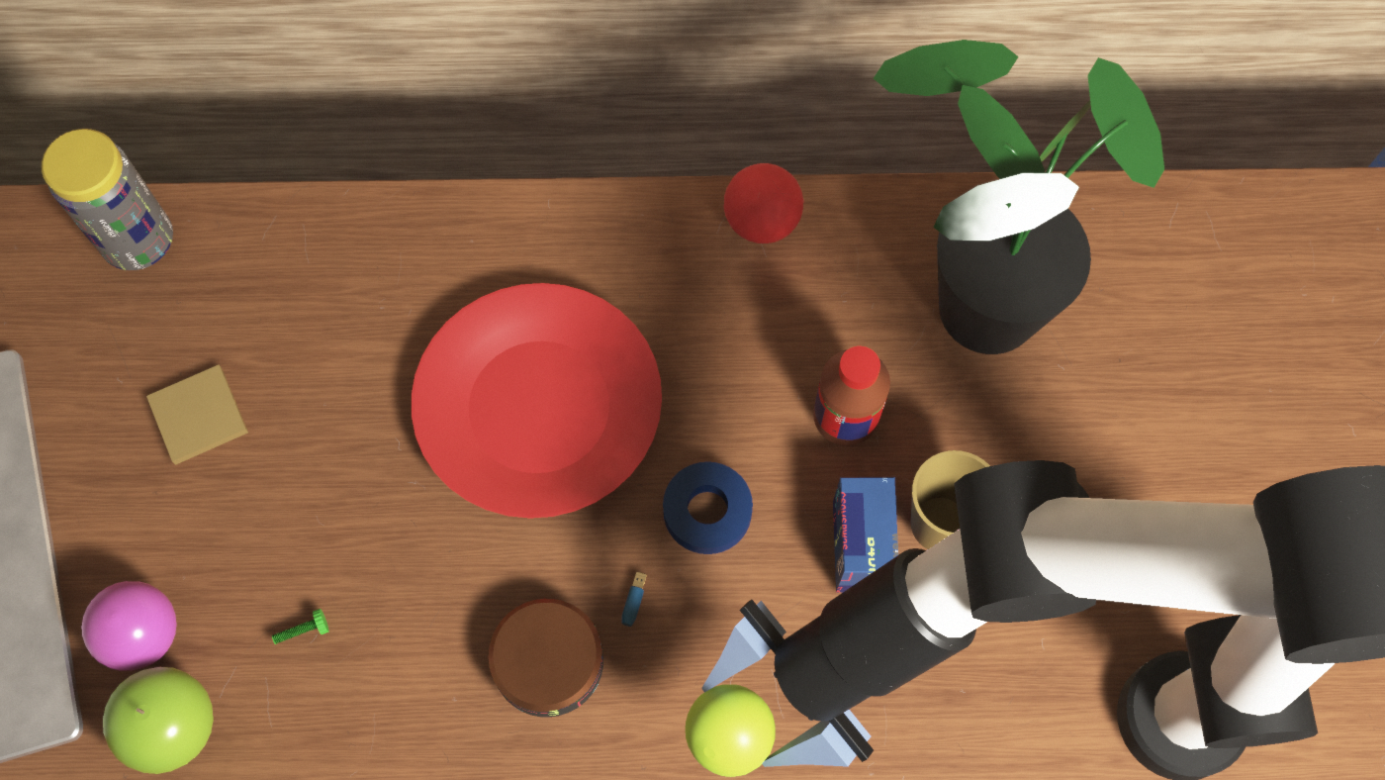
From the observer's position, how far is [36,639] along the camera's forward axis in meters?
1.169

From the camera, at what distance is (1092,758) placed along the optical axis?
1.151m

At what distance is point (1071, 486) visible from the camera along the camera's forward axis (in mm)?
864

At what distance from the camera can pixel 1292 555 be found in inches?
27.40

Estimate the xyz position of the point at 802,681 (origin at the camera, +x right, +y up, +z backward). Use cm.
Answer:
(6.9, -18.2, -95.9)

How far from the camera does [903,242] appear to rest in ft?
4.280

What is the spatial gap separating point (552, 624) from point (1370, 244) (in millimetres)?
761

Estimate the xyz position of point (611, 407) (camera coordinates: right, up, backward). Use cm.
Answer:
(-6.6, -1.4, -124.5)

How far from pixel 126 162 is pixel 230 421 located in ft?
0.714

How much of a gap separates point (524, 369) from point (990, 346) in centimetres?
38.0

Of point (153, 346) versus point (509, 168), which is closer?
point (153, 346)

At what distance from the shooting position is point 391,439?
1.240 meters

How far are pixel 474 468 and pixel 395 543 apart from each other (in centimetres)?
8.5

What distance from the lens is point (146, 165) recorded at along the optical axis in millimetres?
1693

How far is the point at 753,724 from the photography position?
101.4 centimetres

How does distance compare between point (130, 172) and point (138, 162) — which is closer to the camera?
point (130, 172)

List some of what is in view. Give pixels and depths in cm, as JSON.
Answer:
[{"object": "bottle", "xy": [851, 396], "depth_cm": 115.8}]

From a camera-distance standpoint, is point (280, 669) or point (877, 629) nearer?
point (877, 629)
